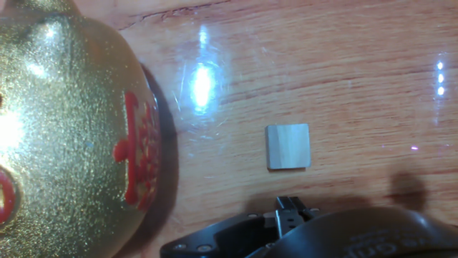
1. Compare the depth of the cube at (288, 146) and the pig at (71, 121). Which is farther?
the cube
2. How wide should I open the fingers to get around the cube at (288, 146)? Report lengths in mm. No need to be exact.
29 mm
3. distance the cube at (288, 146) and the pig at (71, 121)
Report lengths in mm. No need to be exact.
133 mm
